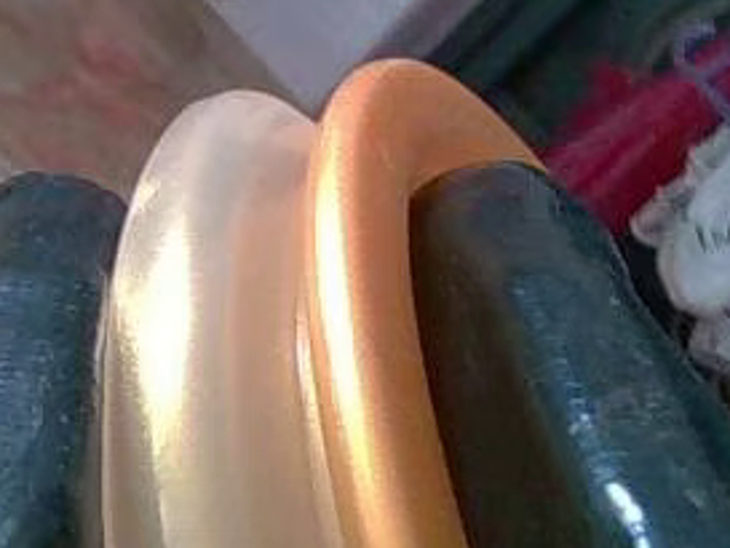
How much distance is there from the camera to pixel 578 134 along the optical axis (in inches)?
27.82

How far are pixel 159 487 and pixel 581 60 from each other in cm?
79.1

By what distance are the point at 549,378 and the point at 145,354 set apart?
0.026m

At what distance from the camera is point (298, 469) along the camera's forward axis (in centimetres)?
6.8

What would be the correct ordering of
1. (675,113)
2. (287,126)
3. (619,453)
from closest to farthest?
(619,453)
(287,126)
(675,113)

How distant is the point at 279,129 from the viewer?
9.5 centimetres

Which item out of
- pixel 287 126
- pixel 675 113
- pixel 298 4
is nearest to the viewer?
pixel 287 126

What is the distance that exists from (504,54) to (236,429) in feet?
2.560

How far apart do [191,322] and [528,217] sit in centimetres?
2.7

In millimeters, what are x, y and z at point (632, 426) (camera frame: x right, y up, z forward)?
(15, -8, 66)

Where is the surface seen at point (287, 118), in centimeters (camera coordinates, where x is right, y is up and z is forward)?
(-0.7, 1.4, 9.8)

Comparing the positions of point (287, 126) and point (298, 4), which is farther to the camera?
point (298, 4)

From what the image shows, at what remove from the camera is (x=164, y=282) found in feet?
0.246

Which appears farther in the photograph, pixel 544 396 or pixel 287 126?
pixel 287 126

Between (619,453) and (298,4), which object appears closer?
(619,453)

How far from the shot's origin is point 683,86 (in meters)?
0.639

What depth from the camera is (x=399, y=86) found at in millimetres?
99

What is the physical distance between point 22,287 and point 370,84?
0.121 ft

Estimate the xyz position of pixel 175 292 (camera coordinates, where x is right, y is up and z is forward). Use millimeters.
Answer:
(-13, -1, 74)

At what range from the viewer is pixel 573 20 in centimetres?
81.5

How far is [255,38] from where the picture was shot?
77.7 cm

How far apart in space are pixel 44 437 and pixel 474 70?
0.788m

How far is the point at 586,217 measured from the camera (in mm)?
89
